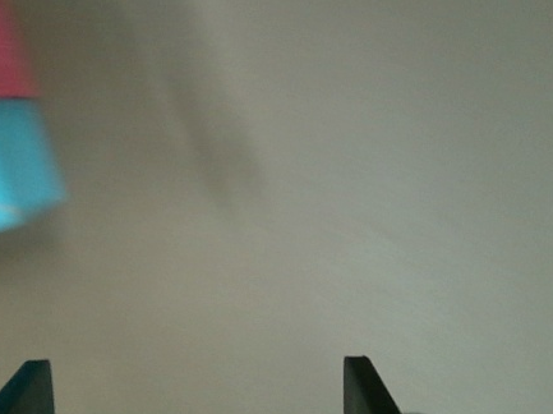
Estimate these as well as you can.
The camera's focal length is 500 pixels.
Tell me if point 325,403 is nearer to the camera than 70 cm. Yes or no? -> yes
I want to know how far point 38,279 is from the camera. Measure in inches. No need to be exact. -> 11 in
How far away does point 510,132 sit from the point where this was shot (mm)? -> 283 mm
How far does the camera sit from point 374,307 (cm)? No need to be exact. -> 30 cm
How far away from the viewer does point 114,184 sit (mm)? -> 273 mm
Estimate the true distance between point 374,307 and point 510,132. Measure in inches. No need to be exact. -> 5 in
